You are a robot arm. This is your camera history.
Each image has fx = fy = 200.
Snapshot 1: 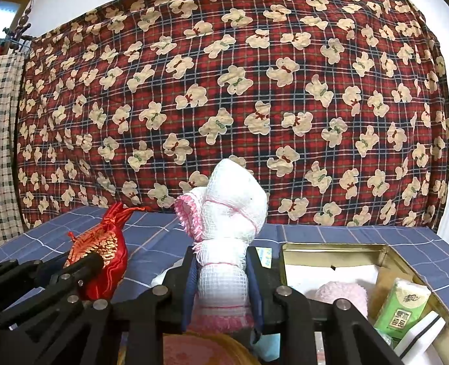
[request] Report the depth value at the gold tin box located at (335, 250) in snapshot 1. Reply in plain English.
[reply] Around 10.3 in.
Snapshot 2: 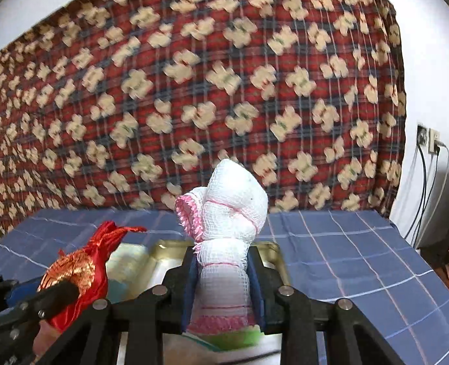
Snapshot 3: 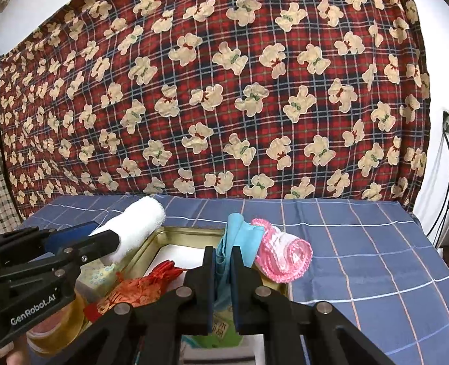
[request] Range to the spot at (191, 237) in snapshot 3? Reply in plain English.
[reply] It's 12.0 in away.
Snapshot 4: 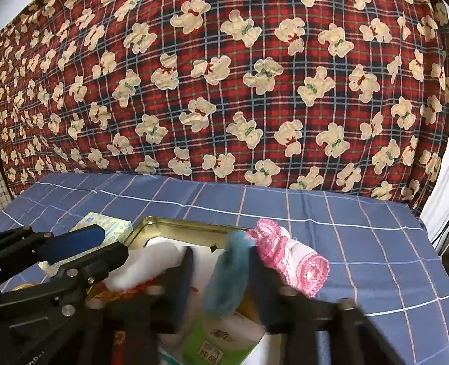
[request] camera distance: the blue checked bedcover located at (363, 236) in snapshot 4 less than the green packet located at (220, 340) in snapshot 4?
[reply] nope
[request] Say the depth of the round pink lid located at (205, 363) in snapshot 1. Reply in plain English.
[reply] The camera is 3.5 in from the round pink lid located at (205, 363) in snapshot 1.
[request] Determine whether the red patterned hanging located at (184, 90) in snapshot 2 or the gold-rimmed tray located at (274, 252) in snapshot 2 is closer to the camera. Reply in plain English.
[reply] It looks like the gold-rimmed tray is nearer.
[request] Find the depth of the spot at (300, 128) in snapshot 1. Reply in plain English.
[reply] Roughly 16.4 in from the viewpoint.
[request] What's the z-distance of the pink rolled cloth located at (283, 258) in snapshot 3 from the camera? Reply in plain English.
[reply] It's roughly 6.7 in from the lens.
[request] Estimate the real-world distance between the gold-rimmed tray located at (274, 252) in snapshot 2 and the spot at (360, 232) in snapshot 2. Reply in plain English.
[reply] That's roughly 10.6 in.
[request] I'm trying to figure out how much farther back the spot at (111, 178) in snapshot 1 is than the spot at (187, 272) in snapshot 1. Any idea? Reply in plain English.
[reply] Roughly 16.4 in.
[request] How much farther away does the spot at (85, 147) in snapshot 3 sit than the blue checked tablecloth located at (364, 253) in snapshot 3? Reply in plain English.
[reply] I'd say 8.4 in.
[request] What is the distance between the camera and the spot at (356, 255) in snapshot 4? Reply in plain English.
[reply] Looks like 9.9 in.
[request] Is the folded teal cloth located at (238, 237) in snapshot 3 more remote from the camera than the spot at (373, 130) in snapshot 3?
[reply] nope
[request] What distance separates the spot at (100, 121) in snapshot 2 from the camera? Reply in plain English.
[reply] Looks like 16.2 in.
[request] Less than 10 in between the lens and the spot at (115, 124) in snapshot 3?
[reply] nope
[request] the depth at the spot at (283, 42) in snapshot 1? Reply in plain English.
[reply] Around 14.6 in.
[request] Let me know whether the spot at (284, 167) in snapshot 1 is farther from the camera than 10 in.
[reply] yep
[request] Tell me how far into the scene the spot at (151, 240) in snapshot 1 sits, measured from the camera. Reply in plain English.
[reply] The depth is 14.2 in.
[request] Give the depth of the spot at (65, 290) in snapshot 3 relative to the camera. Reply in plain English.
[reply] Estimated at 2.7 in.
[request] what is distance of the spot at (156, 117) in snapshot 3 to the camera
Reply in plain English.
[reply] Its depth is about 16.8 in.
